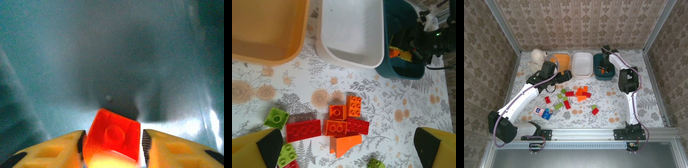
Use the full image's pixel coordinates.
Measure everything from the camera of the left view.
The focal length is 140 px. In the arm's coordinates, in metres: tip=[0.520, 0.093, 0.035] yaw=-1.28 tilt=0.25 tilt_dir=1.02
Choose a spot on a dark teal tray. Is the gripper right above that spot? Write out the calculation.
Dark teal tray: at (105, 52)
Where the gripper would land: (114, 136)
Offset right in the picture ~ -0.009 m
Offset up in the picture ~ 0.055 m
Picture right, in the arm's axes = (cos(yaw), sin(yaw)) = (cos(-1.28), sin(-1.28)) = (0.287, -0.958)
Picture up, in the arm's axes = (-sin(yaw), cos(yaw)) = (0.958, 0.287)
Move = offset right * picture right + offset up * picture up = -0.009 * (0.287, -0.958) + 0.055 * (0.958, 0.287) = (0.050, 0.024) m
New position = tip + move = (0.520, 0.093) + (0.050, 0.024) = (0.570, 0.117) m
Distance to move = sqrt(0.050**2 + 0.024**2) = 0.055 m
Lined up (within 0.02 m)? 0.055 >= 0.02, so no
